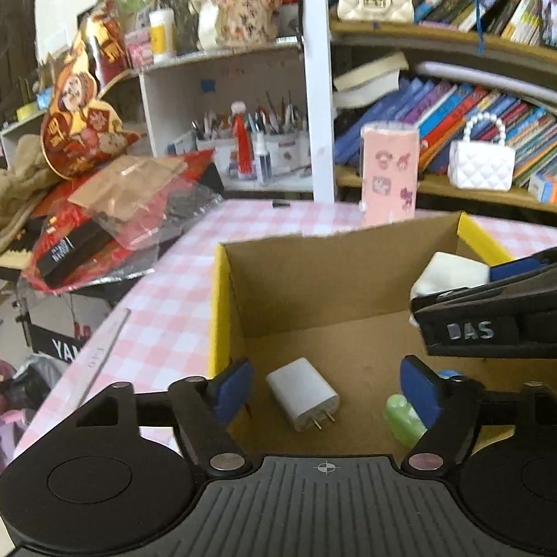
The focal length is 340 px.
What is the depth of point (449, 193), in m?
0.570
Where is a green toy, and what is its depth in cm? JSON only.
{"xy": [402, 419], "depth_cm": 22.8}
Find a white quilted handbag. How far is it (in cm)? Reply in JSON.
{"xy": [481, 163], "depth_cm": 53.0}
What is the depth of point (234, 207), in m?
0.606
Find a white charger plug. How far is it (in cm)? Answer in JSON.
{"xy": [302, 394], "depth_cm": 26.1}
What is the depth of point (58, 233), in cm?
49.9
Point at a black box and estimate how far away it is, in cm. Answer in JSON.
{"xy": [96, 230], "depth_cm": 45.5}
